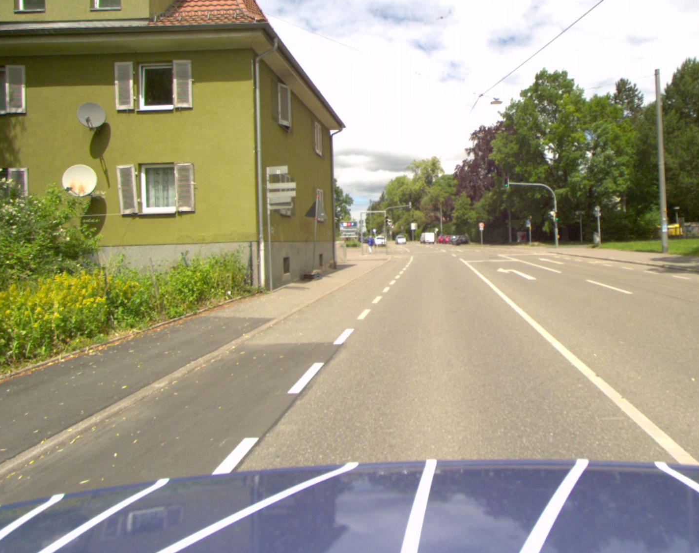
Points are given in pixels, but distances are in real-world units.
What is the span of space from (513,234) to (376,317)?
4969cm

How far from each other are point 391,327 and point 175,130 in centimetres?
833

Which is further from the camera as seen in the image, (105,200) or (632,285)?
(105,200)

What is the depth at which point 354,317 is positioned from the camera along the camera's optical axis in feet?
31.5

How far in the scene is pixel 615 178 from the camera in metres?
37.9

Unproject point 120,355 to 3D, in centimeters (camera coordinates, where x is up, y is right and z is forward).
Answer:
(-108, -315, 724)

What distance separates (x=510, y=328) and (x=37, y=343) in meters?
6.74

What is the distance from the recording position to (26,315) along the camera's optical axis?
676 centimetres

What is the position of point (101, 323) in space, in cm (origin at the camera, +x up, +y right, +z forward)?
(-66, -364, 773)

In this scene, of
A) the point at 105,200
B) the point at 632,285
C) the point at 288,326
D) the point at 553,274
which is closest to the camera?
the point at 288,326

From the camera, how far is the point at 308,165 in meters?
17.1

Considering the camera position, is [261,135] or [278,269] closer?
[261,135]

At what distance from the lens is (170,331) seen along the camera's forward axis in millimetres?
8738

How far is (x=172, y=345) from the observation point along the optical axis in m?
7.79

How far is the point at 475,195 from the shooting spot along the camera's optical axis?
68.6 meters

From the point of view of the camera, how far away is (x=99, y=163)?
13008mm

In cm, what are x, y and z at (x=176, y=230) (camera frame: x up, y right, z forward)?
(126, -439, 1278)

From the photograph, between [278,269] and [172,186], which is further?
[278,269]

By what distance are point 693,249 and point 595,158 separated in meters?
19.4

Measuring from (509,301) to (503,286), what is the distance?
2.81 m

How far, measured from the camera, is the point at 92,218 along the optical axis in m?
13.2

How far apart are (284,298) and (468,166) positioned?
6781cm

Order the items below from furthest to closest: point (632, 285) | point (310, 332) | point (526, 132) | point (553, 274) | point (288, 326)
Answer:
point (526, 132), point (553, 274), point (632, 285), point (288, 326), point (310, 332)
